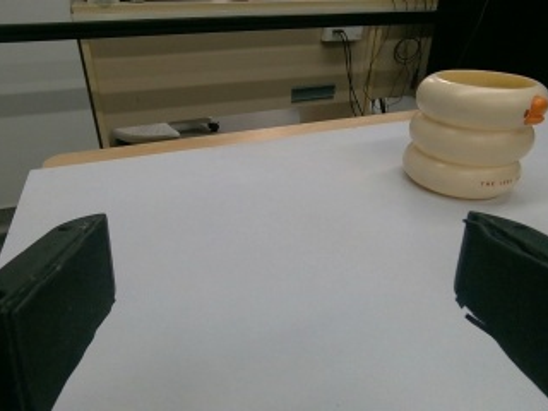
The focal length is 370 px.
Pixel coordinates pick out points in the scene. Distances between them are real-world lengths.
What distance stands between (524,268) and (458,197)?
0.302 meters

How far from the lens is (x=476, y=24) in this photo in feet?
4.449

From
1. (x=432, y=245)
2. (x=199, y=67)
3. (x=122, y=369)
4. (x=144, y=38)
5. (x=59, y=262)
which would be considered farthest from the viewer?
(x=199, y=67)

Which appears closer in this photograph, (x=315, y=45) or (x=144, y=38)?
(x=144, y=38)

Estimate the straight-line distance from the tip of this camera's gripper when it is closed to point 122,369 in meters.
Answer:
0.133

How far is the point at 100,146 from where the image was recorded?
1.351 m

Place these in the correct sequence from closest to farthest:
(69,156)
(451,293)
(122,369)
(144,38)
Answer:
(122,369)
(451,293)
(69,156)
(144,38)

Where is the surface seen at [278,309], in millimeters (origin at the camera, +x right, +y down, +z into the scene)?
(2, 63, 228)

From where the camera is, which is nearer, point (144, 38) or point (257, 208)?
point (257, 208)

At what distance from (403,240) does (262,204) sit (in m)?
0.120

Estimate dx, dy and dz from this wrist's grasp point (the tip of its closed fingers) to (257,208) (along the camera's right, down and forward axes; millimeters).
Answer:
(-15, -5, 217)

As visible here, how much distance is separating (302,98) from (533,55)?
2.624 feet

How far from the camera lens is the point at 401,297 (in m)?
0.241

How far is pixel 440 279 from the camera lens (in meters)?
0.257

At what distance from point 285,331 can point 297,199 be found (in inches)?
6.04

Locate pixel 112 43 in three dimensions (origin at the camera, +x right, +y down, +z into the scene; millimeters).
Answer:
(-553, -553, 1222)

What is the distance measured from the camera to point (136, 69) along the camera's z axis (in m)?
1.297

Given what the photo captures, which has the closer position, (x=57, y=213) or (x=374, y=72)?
(x=57, y=213)

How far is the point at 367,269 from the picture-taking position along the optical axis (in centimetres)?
26.3

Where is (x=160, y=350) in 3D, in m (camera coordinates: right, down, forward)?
(-0.062, 0.079, 0.198)

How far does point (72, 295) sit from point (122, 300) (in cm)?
17.3

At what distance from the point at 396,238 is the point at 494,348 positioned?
0.103 meters

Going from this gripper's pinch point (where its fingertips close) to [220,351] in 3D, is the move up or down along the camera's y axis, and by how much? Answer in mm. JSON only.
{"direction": "down", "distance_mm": 72}

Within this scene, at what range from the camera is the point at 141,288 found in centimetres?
23.7

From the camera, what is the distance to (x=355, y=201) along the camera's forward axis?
1.135ft

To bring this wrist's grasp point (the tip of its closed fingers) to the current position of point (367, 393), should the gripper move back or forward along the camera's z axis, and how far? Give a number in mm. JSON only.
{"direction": "forward", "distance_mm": 69}

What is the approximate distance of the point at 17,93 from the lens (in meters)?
1.148
